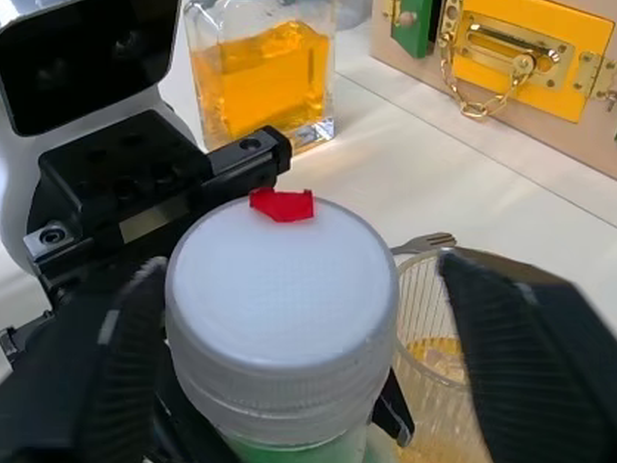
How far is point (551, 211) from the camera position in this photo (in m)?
0.395

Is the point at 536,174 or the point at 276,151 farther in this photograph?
the point at 536,174

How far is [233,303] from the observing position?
9.4 centimetres

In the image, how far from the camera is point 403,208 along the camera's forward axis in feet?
1.311

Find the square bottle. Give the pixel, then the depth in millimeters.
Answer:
(262,61), 379 millimeters

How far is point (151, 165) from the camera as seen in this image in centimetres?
14.2

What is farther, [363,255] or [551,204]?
[551,204]

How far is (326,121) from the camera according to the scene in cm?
44.0

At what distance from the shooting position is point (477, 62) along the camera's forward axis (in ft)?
1.470

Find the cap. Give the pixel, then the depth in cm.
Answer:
(281,289), 9.7 cm

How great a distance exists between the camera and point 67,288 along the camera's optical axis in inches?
5.21

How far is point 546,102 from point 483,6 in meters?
0.082

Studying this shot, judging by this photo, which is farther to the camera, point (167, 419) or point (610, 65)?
point (610, 65)

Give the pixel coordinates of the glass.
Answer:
(436, 390)

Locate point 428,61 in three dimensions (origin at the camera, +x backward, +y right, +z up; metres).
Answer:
(-0.493, 0.099, 0.142)

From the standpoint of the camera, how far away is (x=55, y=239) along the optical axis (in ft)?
0.433

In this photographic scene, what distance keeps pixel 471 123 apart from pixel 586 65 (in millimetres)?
96

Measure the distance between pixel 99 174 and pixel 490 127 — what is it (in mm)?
385

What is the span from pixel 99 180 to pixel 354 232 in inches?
2.62

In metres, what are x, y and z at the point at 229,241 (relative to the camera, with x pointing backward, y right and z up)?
(-0.104, -0.014, -0.002)
